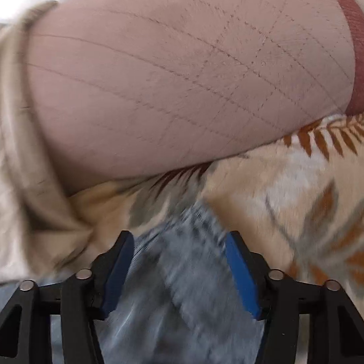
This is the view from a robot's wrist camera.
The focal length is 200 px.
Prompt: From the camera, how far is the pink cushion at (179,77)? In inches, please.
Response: 5.8 inches

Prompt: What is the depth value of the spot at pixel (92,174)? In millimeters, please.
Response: 196 millimeters

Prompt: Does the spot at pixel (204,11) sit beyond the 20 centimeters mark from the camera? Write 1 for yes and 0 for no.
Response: 0

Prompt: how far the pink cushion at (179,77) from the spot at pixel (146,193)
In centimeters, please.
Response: 11.4 centimeters

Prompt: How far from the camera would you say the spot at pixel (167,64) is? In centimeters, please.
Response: 14.1 centimeters

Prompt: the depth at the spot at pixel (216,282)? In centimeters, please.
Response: 12.9 centimeters

